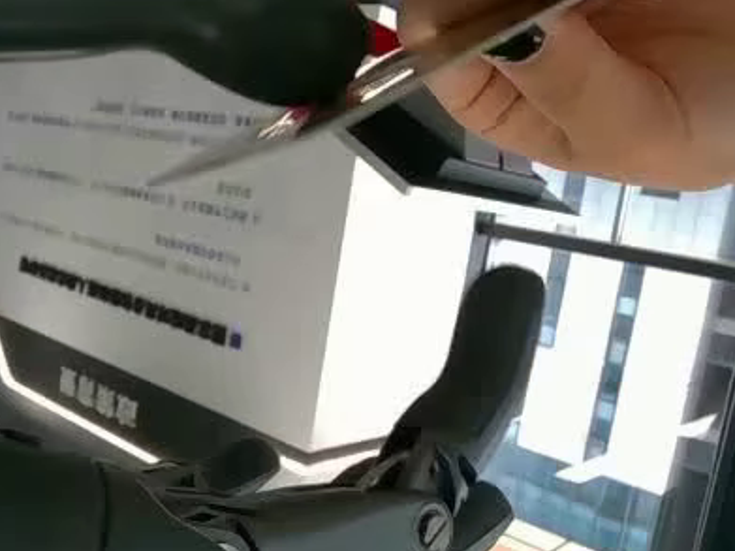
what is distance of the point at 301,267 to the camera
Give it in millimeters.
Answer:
Close to 3452 mm.
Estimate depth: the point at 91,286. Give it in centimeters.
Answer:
The camera is 426.3 cm from the point at 91,286.
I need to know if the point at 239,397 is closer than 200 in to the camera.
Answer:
Yep.
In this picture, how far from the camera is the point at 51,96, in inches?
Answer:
About 180.9 in from the camera.
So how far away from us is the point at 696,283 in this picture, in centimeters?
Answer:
It's 371.0 cm away.
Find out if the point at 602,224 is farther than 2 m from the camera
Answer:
Yep.
